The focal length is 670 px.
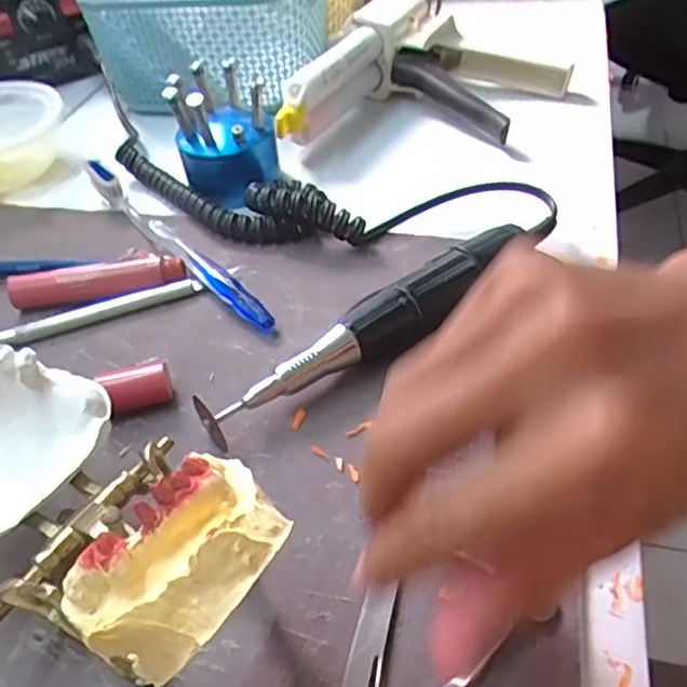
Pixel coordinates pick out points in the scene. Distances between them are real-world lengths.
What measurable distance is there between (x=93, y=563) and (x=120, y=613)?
1.3 cm

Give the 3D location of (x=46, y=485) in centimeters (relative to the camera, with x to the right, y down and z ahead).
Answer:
(-9.9, 4.7, 22.3)

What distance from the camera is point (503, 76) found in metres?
0.465

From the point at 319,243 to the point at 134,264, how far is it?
9.8 centimetres

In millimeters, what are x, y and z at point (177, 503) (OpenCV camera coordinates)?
(-40, 39, 163)

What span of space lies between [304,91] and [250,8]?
7.4 centimetres

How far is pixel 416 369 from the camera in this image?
7.02 inches

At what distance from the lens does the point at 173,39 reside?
449 mm

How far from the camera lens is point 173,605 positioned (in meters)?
0.154

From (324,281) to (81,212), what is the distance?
174mm

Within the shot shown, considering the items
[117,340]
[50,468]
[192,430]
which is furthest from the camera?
[117,340]

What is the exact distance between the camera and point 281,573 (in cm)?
23.3

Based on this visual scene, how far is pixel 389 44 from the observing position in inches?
17.81

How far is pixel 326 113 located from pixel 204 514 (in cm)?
33.8

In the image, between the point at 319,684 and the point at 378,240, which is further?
the point at 378,240

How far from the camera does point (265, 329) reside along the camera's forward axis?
315 millimetres

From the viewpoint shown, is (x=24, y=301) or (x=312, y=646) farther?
(x=24, y=301)

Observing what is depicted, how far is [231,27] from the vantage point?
0.435 meters

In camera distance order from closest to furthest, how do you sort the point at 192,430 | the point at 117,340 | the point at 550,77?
the point at 192,430 < the point at 117,340 < the point at 550,77

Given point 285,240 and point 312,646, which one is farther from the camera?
point 285,240

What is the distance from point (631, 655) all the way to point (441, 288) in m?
0.156

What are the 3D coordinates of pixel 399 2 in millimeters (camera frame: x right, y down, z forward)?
(39, -240, 473)

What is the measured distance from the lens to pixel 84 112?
0.514m
